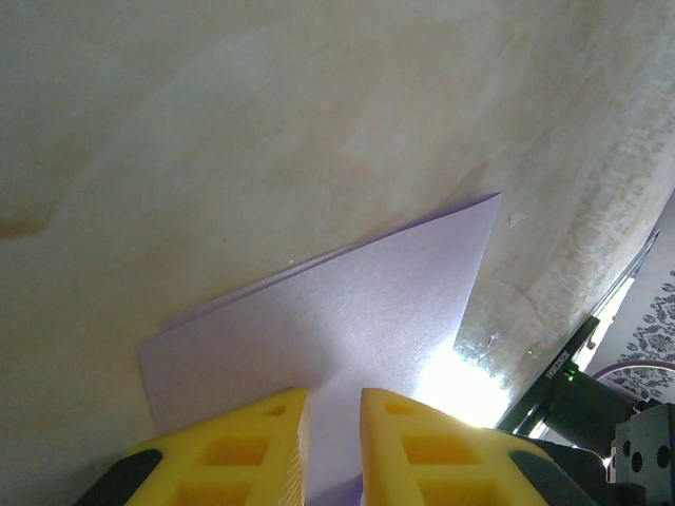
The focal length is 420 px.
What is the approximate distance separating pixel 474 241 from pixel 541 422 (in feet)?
1.12

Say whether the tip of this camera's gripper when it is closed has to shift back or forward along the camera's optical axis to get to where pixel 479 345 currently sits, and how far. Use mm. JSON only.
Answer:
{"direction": "forward", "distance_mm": 86}

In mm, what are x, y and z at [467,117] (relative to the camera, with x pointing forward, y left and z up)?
(91, -30, 31)

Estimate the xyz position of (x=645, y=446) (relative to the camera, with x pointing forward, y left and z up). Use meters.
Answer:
(0.138, -0.106, -0.064)

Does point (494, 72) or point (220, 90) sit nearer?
point (220, 90)

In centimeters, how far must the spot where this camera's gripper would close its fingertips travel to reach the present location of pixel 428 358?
5.9

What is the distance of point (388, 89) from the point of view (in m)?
0.07

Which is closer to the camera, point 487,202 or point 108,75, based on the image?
point 108,75

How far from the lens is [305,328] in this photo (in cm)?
8.3

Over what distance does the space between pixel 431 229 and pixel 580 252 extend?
0.19 meters

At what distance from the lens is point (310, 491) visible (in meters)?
0.12

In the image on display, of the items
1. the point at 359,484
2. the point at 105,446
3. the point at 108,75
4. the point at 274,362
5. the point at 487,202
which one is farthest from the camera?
the point at 359,484

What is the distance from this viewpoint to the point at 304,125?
0.06 metres

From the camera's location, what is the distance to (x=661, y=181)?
0.36m

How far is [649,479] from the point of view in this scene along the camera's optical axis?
0.432ft

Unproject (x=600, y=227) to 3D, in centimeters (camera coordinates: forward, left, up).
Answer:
(25.6, -16.8, 1.8)

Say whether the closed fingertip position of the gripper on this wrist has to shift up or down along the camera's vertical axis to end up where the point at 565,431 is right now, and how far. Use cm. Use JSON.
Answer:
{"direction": "down", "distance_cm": 12.3}

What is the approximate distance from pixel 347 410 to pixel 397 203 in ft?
0.20

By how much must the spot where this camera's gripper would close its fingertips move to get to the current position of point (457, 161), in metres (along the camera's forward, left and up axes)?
(0.003, -0.029, 0.056)

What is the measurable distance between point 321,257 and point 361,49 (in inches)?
1.39

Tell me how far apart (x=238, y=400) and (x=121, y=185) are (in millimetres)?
48

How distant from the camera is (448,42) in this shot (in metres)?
0.07

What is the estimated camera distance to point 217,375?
0.236 feet

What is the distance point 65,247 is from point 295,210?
33 mm

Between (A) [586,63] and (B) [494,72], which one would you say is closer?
(B) [494,72]

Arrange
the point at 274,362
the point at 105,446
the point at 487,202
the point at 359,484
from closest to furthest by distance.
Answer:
the point at 105,446, the point at 274,362, the point at 487,202, the point at 359,484

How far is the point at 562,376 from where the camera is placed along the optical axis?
378mm
